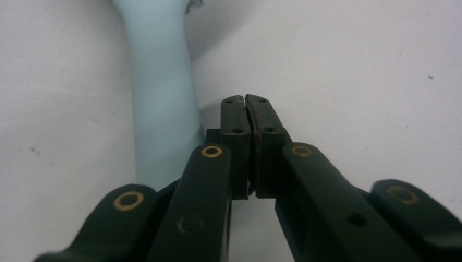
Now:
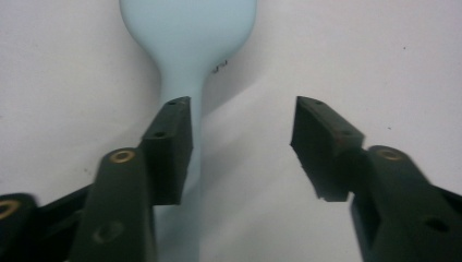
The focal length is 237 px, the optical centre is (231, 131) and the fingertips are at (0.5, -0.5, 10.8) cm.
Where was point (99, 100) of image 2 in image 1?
[42, 59]
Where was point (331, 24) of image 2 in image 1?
out of view
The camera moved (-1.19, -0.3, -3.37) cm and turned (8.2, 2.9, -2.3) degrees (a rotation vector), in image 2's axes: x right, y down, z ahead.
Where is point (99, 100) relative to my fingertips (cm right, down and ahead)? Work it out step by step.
In image 1: (42, 59)
Lens distortion: small
With the camera's turn undone = (42, 59) rotated by (-8.2, -2.9, 2.3) degrees = (31, 85)
Parallax in x = 31 - 99 = -68 px
Pixels from centre = 31 - 231 = -200 px
Depth = (focal length * move right - pixels from centre * move ahead) / parallax = (237 * (-1.19) - (-200) * (-3.37)) / (-68) = (-282.03 - 674) / (-68) = -956.03 / (-68) = 14.1 cm
Right of the camera = (x - centre x) * depth / focal length = (99 - 231) * 14.1 / 237 = -7.9 cm
Down from the camera = (y - centre y) * depth / focal length = (100 - 131) * 14.1 / 237 = -1.8 cm
Offset = (right, down, depth) - fingertips = (-7.9, -1.8, 14.1) - (0.5, -0.5, 10.8) = (-8.4, -1.3, 3.3) cm
If I closed now, would that point be between the fingertips? no
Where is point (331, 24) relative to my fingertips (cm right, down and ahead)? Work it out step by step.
In image 1: out of view, so can't triangulate
Estimated depth ~ 17.4 cm
Right of the camera = (x - centre x) * depth / focal length = (331 - 231) * 17.4 / 237 = 7.3 cm
Down from the camera = (y - centre y) * depth / focal length = (24 - 131) * 17.4 / 237 = -7.9 cm
Offset = (right, down, depth) - fingertips = (7.3, -7.9, 17.4) - (0.5, -0.5, 10.8) = (6.8, -7.4, 6.6) cm
If I closed now, would that point be between the fingertips? no
